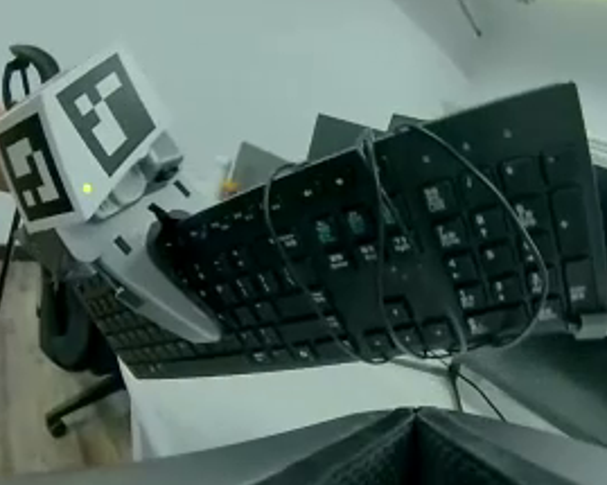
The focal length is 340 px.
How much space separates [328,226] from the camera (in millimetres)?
177

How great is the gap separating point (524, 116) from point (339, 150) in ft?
3.75

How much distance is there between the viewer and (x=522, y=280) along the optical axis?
0.14m

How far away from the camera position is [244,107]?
89.06 inches

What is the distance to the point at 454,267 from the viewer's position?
15.3 centimetres

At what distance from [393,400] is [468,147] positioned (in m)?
0.50

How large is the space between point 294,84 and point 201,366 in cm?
245.1

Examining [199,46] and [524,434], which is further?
[199,46]

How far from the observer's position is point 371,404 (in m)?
0.50

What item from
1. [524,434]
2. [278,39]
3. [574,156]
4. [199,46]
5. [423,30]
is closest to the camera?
[524,434]

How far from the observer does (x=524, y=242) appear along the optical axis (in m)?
0.13

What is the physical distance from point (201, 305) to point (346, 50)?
9.174ft

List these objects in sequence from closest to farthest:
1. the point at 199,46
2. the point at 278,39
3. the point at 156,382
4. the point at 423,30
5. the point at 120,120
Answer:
the point at 120,120, the point at 156,382, the point at 199,46, the point at 278,39, the point at 423,30

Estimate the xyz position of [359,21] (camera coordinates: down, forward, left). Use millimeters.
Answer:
(-1802, 2486, -358)

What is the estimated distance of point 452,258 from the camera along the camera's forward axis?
0.15m

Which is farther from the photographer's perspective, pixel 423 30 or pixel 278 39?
pixel 423 30

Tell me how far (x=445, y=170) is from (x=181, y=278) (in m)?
0.19

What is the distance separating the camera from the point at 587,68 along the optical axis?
2299 mm

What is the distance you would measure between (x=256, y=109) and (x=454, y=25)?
254.7 centimetres

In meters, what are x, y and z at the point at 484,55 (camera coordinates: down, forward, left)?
(-2.250, 3.281, -1.971)

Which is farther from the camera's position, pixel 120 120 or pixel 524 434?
pixel 120 120

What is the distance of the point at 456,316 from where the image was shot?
0.16 metres

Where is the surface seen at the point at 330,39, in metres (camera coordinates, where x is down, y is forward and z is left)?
(-1.547, 2.414, -0.130)
